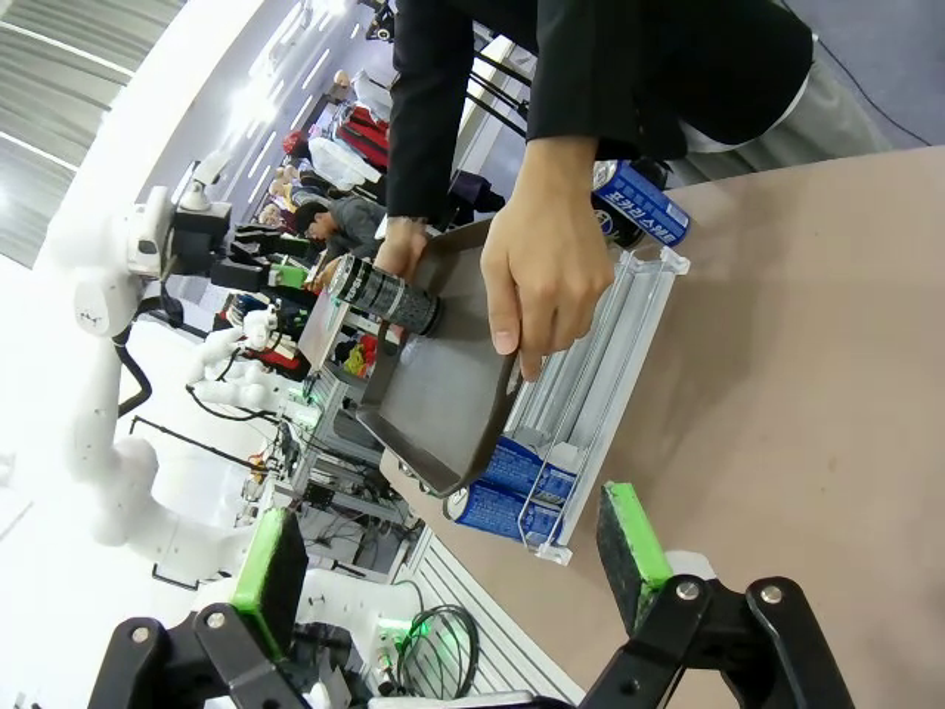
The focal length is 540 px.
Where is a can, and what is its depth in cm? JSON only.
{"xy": [383, 294], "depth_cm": 64.9}
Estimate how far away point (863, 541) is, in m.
0.302
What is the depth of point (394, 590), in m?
1.067
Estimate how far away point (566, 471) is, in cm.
58.6
